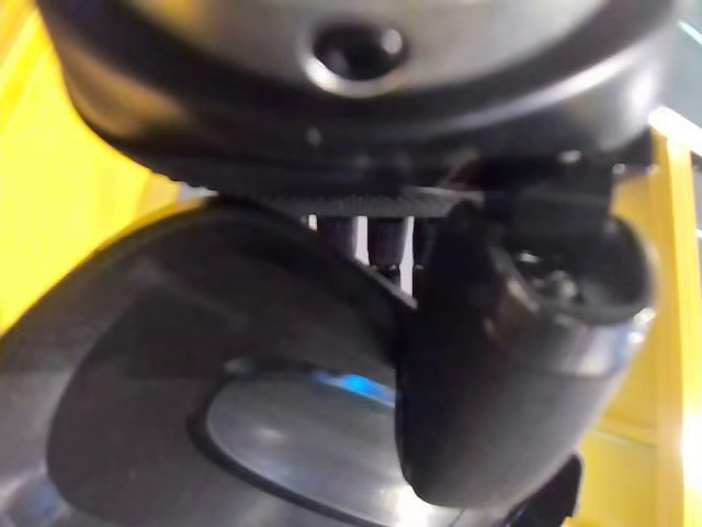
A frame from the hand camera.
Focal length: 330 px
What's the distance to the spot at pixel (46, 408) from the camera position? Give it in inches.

2.9 inches

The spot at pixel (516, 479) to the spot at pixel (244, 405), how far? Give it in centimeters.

6.6 centimeters

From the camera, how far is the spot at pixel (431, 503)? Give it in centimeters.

7.4 centimeters

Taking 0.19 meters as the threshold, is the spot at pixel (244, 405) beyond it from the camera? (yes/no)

no

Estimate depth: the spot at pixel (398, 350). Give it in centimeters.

8.2 centimeters

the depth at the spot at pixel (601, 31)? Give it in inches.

1.5 inches

